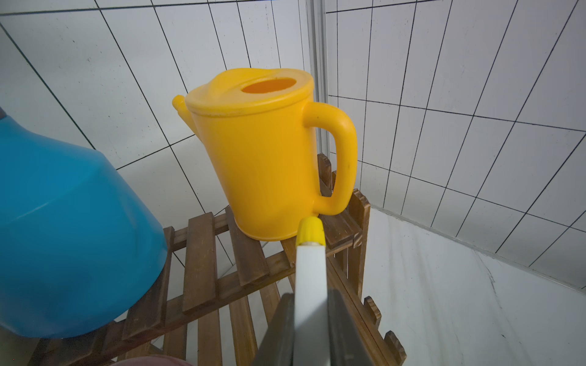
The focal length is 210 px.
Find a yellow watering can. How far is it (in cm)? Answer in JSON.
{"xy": [253, 115], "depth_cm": 11.6}
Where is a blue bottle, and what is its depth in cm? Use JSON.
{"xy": [84, 247], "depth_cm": 11.5}
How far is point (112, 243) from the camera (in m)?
0.129
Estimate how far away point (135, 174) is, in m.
0.294
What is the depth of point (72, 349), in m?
0.138
